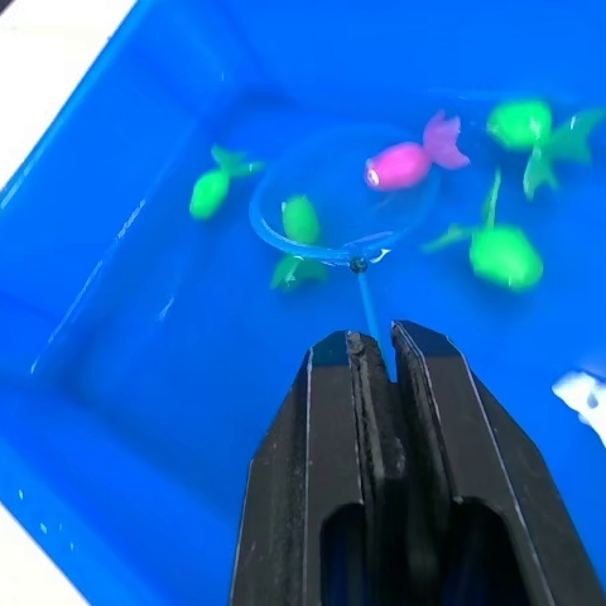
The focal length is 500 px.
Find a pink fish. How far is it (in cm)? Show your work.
Position in the image: (400, 163)
Opposite edges: (365, 172), (456, 137)
Apparent size = √((456 - 365)² + (172 - 137)²) = 97 px
Actual size ≈ 3.6 cm
Depth = focal length × actual size / apparent size = 500 × 3.6 / 97 = 18.6 cm
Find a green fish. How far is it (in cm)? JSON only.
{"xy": [299, 221], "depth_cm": 18.0}
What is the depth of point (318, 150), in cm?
20.4
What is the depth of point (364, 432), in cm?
6.6
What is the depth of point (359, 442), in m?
0.063
